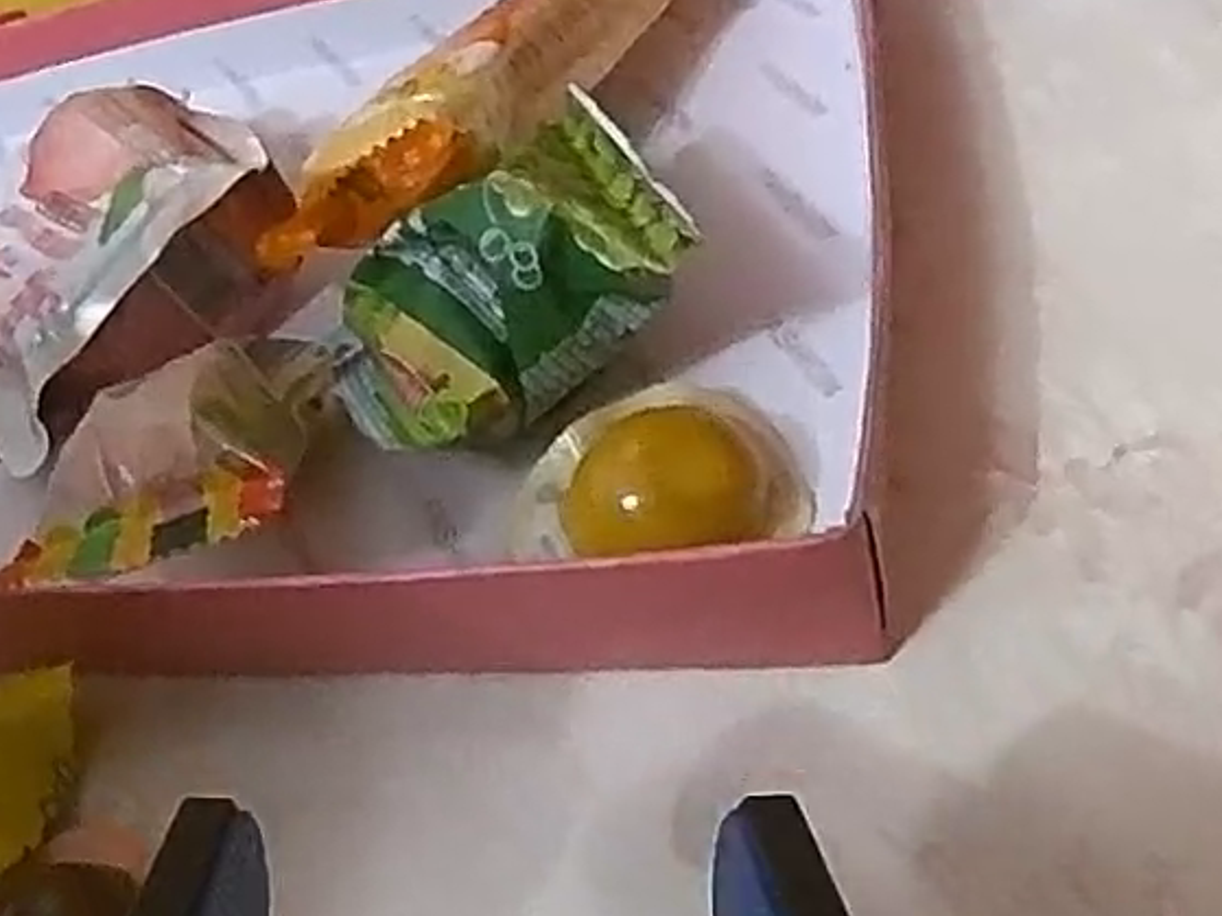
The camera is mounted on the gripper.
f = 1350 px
From the image, the width of the green packet is estimated at 0.036 metres.
The longest side of the green packet is approximately 0.059 metres.
The estimated depth of the green packet from the camera is 0.193 metres.
